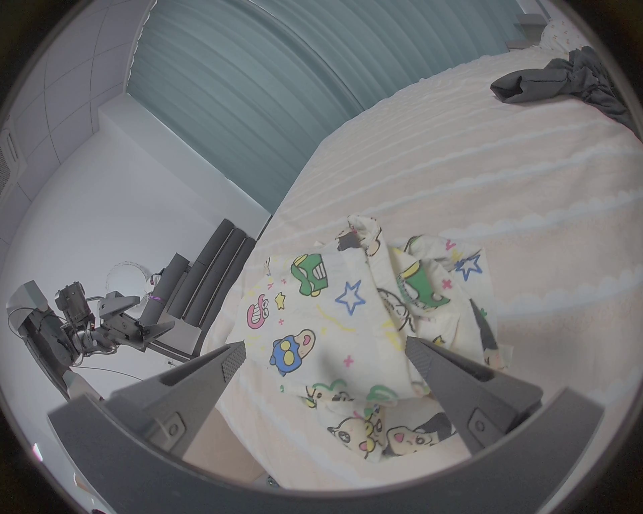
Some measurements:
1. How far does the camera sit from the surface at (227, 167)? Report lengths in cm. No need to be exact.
I'd estimate 174cm.
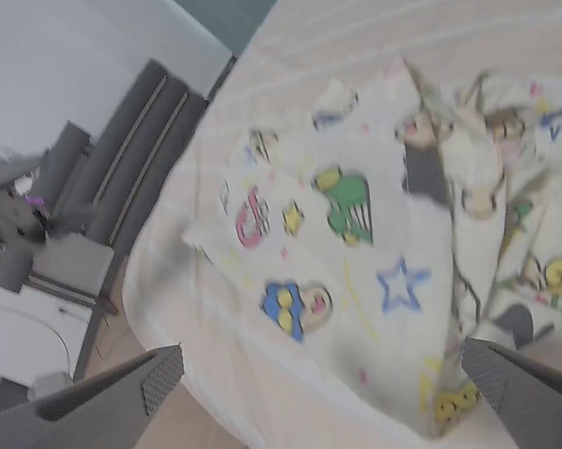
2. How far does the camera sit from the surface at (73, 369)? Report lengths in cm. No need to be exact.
I'd estimate 180cm.
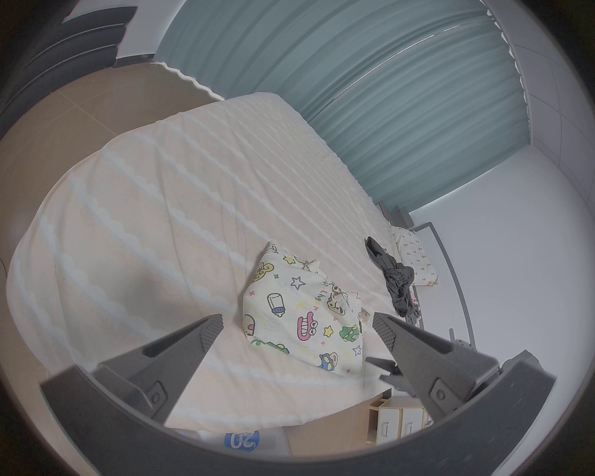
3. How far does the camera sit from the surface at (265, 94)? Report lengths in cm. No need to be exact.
I'd estimate 76cm.
